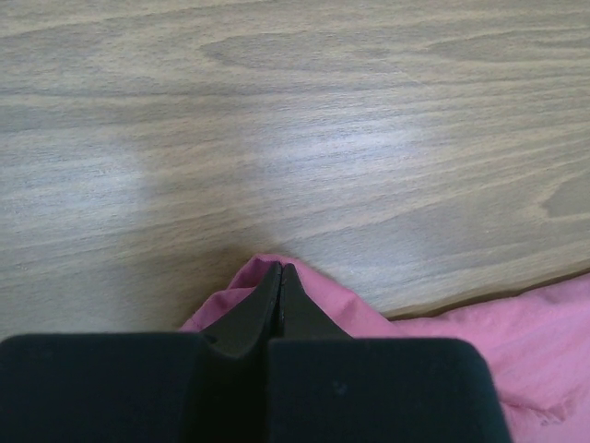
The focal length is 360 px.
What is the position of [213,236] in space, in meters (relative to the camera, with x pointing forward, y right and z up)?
(0.165, -0.038, -0.005)

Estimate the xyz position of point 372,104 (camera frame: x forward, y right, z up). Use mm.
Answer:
(179, 38, 60)

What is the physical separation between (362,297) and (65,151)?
0.154 m

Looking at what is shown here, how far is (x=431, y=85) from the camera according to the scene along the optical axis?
18.8 cm

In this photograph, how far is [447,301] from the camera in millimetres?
216

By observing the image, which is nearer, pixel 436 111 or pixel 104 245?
pixel 104 245

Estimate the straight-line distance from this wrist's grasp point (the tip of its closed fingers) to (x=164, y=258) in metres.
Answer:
0.054

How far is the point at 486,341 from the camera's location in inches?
8.42

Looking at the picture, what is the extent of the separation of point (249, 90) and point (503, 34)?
148 millimetres

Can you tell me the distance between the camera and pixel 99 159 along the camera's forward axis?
0.145 metres

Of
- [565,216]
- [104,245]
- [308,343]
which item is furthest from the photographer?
[565,216]

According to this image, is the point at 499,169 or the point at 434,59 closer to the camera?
the point at 434,59

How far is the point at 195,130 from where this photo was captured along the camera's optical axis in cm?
15.5

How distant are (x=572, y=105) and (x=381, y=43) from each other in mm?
140

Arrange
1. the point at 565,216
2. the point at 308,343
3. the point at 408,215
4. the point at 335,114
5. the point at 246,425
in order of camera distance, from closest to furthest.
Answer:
the point at 308,343
the point at 246,425
the point at 335,114
the point at 408,215
the point at 565,216

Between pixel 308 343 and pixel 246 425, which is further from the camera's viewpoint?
pixel 246 425

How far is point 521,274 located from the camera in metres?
0.232

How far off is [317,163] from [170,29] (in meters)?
0.085

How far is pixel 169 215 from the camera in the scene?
0.157m

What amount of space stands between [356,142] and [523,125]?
112 mm

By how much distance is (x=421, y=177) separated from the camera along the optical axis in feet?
0.642

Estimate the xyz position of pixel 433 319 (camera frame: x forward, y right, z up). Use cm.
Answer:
(20.9, 7.9, -5.5)

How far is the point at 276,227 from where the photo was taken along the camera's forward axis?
174mm

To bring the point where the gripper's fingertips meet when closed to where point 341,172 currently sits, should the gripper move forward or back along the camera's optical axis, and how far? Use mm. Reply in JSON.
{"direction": "forward", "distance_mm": 31}

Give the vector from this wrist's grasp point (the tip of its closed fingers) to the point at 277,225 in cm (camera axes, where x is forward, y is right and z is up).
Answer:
(2.5, -0.3, 1.9)

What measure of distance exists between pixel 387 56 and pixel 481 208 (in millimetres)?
104

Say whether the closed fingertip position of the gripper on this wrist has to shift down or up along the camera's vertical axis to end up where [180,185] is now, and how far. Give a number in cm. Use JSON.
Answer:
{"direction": "up", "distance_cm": 3.6}
